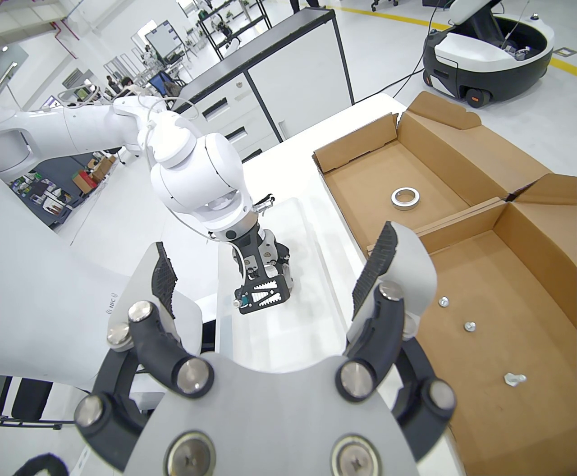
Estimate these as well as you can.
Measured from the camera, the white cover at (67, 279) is 13.2 inches away.
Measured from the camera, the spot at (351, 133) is 20.6 inches away.
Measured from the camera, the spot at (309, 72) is 33.7 inches away.
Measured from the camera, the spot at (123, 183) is 141.7 inches away.
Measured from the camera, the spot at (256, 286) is 11.1 inches away.
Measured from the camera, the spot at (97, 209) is 135.9 inches away.
